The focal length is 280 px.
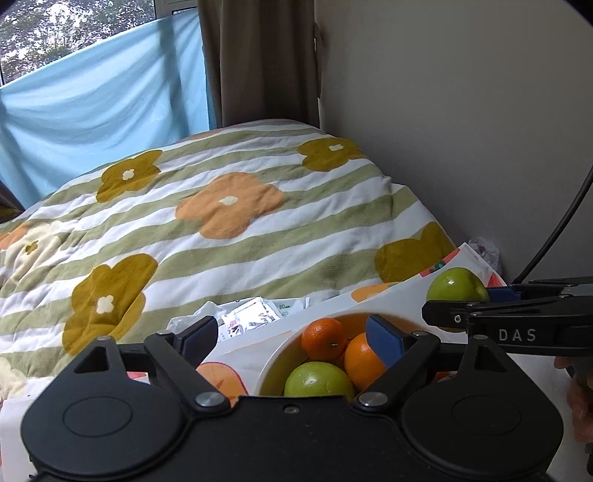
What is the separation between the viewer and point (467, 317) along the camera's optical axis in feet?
0.429

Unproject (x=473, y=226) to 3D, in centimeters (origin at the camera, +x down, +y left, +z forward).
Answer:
(-9.8, -57.2, 73.2)

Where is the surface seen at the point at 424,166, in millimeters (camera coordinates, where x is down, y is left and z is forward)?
(-311, -455, 829)

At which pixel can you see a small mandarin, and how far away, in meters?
(323, 339), 0.217 meters

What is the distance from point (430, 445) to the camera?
42 mm

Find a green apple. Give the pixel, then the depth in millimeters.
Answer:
(319, 380), 190 millimeters

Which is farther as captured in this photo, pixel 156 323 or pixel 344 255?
pixel 344 255

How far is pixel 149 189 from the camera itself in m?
0.789

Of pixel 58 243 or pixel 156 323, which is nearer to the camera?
pixel 156 323

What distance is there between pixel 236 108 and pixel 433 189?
928mm

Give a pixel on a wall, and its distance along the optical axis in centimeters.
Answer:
(463, 130), 62.4 centimeters

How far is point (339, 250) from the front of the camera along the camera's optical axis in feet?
1.928

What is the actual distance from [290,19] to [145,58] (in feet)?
2.248

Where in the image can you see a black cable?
(556, 230)

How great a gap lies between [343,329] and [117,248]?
0.633 meters

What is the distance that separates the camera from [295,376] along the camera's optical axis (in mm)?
199

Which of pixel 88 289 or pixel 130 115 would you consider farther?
pixel 130 115

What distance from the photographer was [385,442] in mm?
47

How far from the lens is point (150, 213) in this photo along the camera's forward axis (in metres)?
0.702

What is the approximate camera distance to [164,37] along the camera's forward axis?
862 millimetres

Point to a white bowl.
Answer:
(273, 365)

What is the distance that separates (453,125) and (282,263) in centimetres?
64.7

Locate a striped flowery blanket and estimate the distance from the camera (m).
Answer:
(230, 208), 0.705 m
